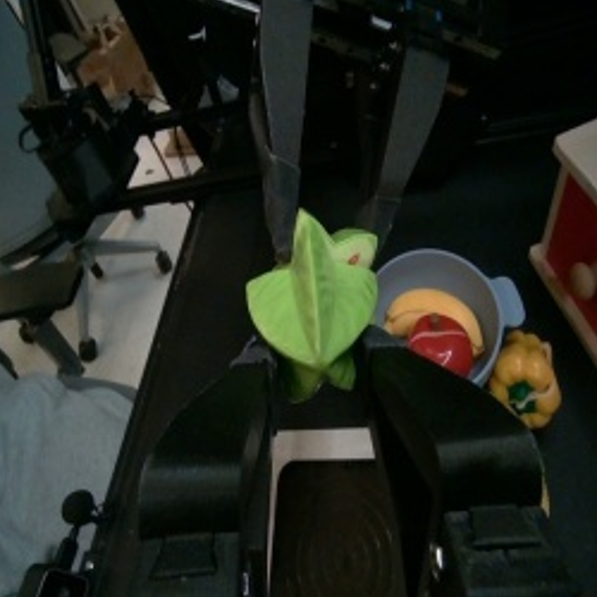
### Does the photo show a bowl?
yes

